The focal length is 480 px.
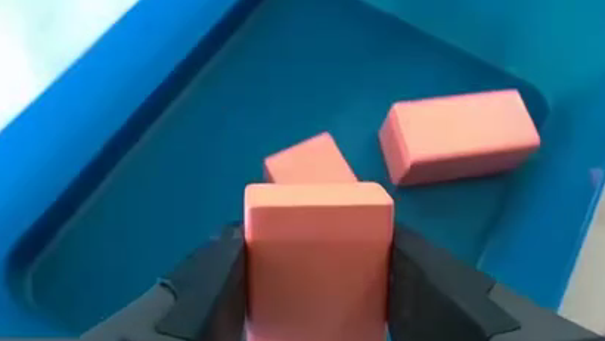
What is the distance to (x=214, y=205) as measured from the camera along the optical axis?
22.1 centimetres

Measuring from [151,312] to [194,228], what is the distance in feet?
0.504

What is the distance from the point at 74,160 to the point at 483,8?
0.211 meters

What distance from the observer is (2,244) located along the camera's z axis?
0.602 feet

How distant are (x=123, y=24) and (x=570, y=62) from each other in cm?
21.1

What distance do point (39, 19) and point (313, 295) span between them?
148.5cm

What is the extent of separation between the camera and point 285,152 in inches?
7.91

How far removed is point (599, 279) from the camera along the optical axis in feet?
0.727

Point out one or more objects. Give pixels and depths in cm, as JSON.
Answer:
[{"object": "red bar", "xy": [317, 279], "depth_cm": 9.5}]

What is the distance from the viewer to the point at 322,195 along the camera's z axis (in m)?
0.096

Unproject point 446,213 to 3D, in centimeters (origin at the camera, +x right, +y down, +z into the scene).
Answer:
(6.7, 2.0, 22.8)

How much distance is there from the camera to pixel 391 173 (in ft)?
0.758

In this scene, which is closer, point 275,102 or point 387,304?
point 387,304

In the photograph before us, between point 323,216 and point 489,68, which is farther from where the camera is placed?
point 489,68

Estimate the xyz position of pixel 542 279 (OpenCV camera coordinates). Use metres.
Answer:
(0.080, 0.037, 0.166)

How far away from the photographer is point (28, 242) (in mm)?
198

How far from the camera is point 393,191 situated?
0.754 feet
